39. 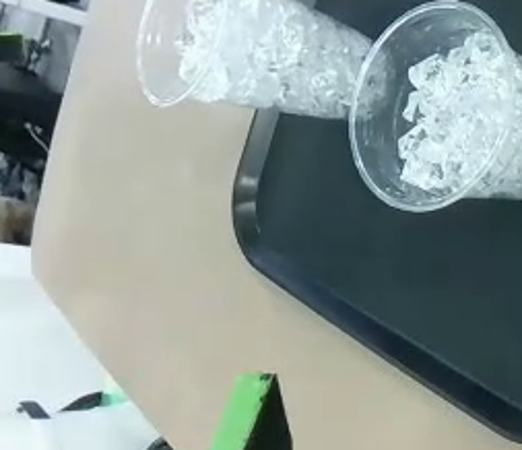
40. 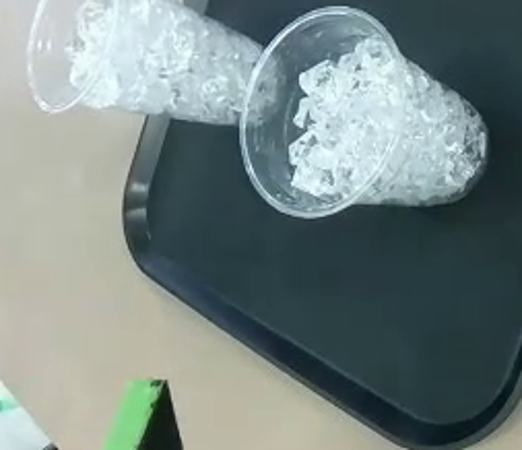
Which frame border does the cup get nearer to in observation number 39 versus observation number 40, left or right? right
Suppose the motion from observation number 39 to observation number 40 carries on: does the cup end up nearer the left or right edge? left
